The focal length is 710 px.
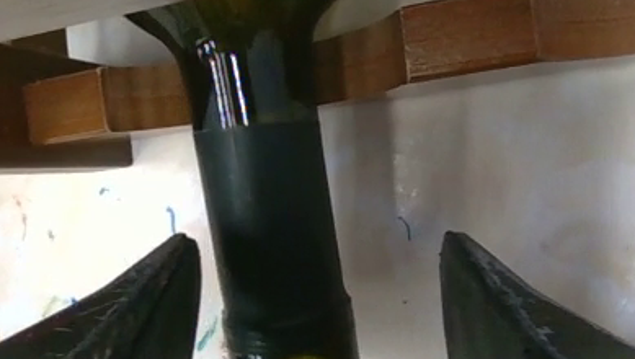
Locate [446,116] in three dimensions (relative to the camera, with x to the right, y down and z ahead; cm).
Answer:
(3.3, -1.6, 17.8)

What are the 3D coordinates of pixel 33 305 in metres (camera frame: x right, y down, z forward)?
(-0.087, 0.039, 0.220)

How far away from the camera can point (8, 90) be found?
16.3 cm

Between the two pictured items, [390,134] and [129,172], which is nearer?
[390,134]

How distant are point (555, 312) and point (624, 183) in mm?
79

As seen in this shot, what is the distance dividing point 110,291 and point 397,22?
2.92 inches

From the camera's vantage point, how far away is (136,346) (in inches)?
4.08

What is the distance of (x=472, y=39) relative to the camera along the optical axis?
0.135 meters

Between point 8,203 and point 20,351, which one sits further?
point 8,203

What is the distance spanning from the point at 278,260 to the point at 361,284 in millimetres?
44

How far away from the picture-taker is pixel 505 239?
175 mm

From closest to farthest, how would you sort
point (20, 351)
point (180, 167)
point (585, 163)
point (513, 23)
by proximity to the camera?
point (20, 351) → point (513, 23) → point (585, 163) → point (180, 167)

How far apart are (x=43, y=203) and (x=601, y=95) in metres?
0.162

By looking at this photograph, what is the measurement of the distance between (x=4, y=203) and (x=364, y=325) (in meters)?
0.120

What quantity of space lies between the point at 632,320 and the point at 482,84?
0.067m

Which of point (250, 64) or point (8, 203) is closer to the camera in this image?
point (250, 64)

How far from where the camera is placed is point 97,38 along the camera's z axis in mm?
208

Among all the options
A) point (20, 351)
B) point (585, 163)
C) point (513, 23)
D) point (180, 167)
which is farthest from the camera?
point (180, 167)

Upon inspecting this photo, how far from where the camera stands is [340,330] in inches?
6.05

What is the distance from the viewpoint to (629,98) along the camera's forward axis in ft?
0.539

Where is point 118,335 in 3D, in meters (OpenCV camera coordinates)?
(-0.027, 0.021, 0.096)

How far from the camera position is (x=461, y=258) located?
0.431ft

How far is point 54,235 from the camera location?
8.53 inches
